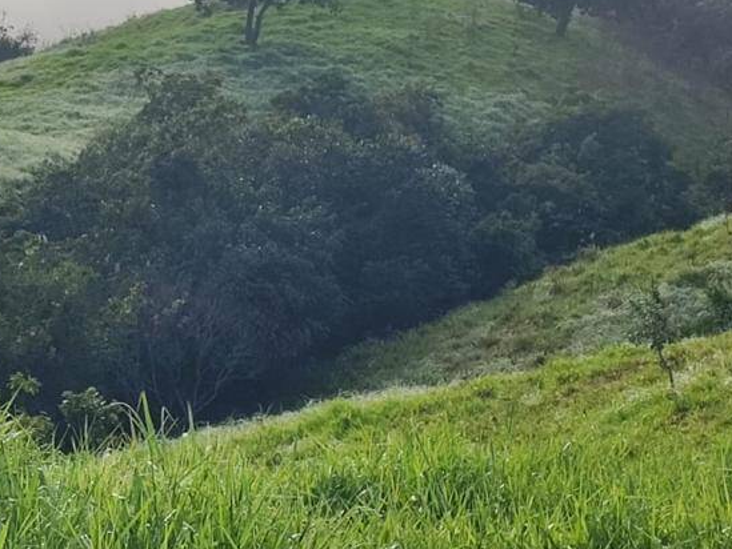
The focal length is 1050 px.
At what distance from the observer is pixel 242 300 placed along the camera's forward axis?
37.1 meters

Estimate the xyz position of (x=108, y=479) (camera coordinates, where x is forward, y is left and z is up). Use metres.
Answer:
(5.81, 1.44, -1.15)

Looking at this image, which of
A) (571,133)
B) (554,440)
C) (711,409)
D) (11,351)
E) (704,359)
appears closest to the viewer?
(554,440)

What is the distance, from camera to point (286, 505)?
5903 mm

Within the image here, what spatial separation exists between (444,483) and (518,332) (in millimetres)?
28715

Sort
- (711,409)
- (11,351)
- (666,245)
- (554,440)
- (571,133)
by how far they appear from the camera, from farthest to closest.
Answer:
(571,133), (666,245), (11,351), (711,409), (554,440)

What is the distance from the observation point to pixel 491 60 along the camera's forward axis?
7603 centimetres

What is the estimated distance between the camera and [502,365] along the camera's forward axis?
32.1 meters

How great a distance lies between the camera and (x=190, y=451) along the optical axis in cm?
638

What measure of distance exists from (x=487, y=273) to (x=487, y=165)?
34.5ft

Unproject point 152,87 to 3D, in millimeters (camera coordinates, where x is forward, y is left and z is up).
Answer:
(52830, 10984, 9695)

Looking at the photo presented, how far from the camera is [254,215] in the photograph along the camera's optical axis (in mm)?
39749

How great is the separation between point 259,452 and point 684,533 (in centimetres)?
999

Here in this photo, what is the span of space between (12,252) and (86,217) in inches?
199

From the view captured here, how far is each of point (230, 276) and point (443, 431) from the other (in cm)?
2848

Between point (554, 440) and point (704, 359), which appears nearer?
point (554, 440)

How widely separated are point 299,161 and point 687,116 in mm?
40441

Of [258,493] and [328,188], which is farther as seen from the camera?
[328,188]

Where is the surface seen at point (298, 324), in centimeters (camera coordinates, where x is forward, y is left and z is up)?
(3828, 252, -178)

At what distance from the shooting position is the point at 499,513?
22.8 feet

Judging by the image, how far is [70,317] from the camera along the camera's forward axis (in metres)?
31.8

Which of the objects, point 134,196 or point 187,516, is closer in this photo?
point 187,516

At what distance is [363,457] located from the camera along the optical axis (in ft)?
27.1
